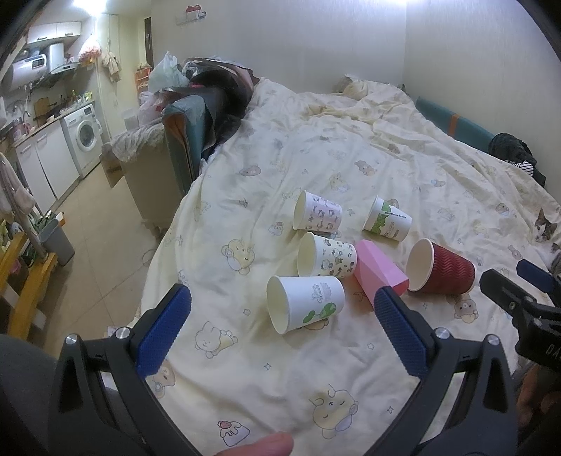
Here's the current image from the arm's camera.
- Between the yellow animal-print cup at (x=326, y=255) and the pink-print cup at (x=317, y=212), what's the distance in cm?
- roughly 9.4 cm
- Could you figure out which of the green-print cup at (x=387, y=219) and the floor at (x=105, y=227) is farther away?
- the floor
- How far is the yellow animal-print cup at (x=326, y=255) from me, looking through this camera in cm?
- roughly 27.6 cm
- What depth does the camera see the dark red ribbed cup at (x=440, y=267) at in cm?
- roughly 25.0 cm
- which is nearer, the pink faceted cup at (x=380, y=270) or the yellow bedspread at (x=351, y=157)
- the pink faceted cup
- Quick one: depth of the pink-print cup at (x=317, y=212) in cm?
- roughly 34.7 cm
